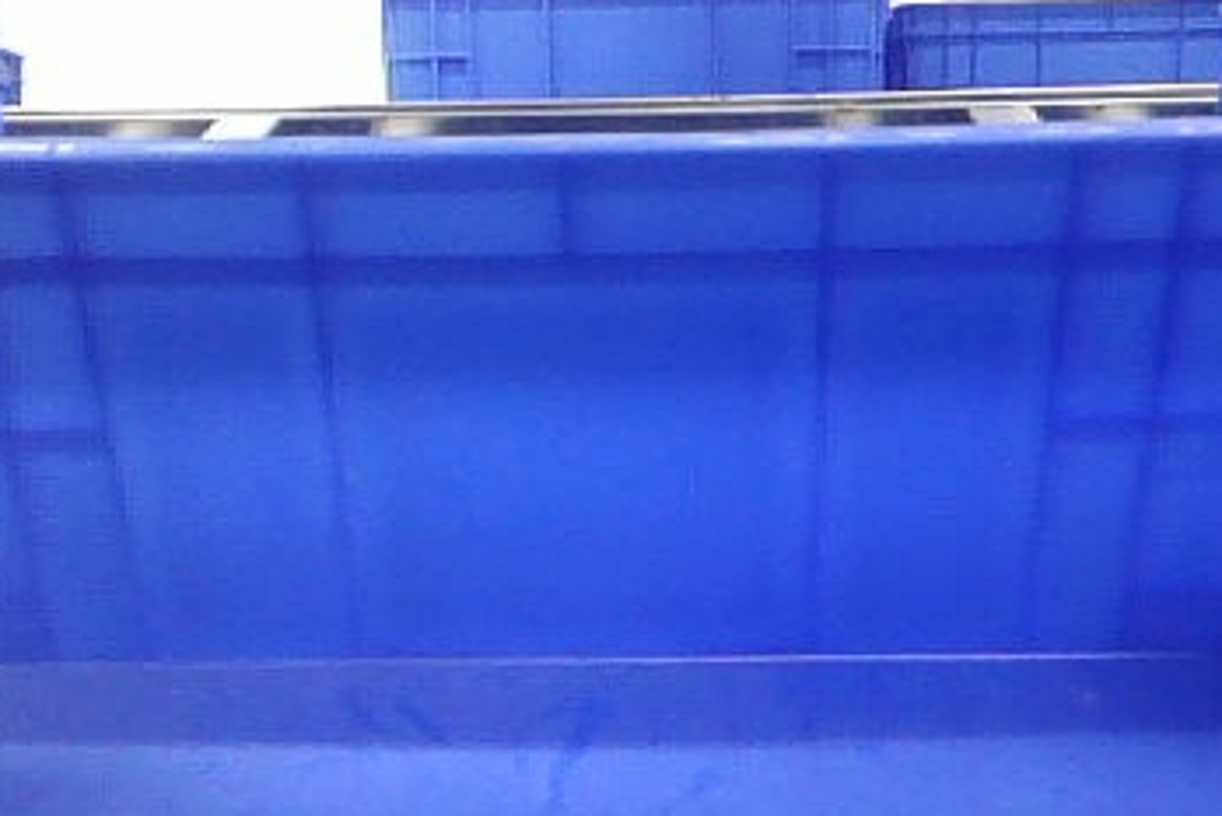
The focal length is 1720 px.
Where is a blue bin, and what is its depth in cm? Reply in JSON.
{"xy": [586, 22], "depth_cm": 145.6}
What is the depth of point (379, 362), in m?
0.48
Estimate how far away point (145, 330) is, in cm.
47.7
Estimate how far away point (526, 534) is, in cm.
50.6
